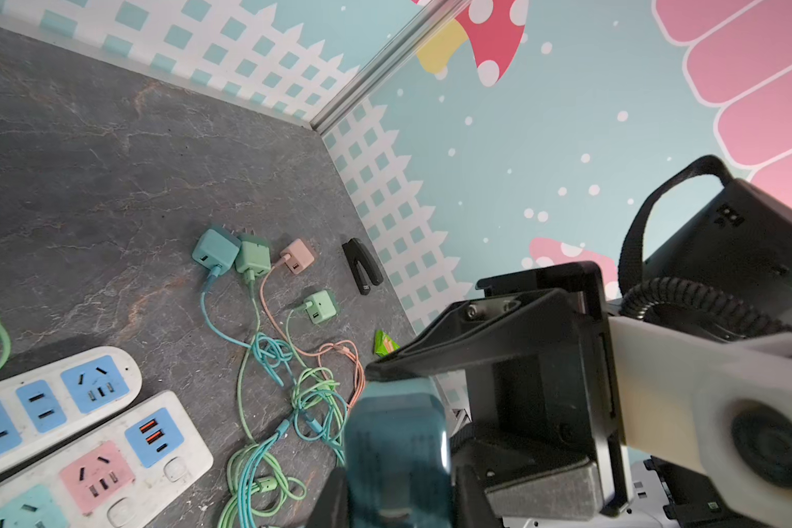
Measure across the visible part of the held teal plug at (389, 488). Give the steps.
Real span ~ 2.5 cm
Edge pixels: (348, 492), (452, 484)
Span in pixels = sqrt((452 - 348)**2 + (492 - 484)**2) = 104 px
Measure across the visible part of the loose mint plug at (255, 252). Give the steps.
Real span ~ 5.7 cm
Edge pixels: (250, 279), (258, 237)
Span in pixels = sqrt((258 - 250)**2 + (279 - 237)**2) = 43 px
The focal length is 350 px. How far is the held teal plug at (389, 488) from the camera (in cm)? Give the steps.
Depth = focal length * real span / span in pixels = 350 * 2.5 / 104 = 8.4 cm
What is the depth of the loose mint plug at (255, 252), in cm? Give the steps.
Depth = focal length * real span / span in pixels = 350 * 5.7 / 43 = 46.4 cm
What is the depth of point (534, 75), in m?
0.659
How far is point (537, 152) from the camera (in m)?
0.677
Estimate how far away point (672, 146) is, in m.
0.591
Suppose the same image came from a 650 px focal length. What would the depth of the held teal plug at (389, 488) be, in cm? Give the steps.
Depth = focal length * real span / span in pixels = 650 * 2.5 / 104 = 15.6 cm
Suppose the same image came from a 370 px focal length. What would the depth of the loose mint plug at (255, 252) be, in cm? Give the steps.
Depth = focal length * real span / span in pixels = 370 * 5.7 / 43 = 49.0 cm
